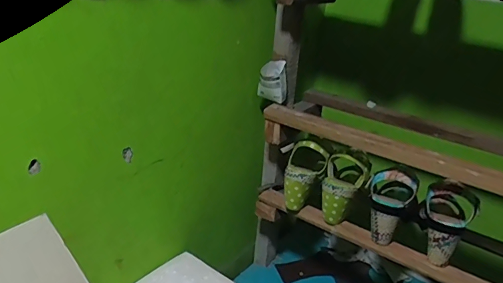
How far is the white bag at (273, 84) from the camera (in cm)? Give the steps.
Opposite edges: (278, 60), (278, 103)
True size ≈ 8.9 cm
Size in pixels = 103 − 60 = 43 px
Focal length ≈ 430 px
Depth = focal length × true size / size in pixels = 430 × 8.9 / 43 = 89.0 cm
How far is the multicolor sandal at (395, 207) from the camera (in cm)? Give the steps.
Opposite edges: (388, 168), (388, 244)
True size ≈ 13.8 cm
Size in pixels = 244 − 168 = 76 px
Depth = focal length × true size / size in pixels = 430 × 13.8 / 76 = 78.1 cm
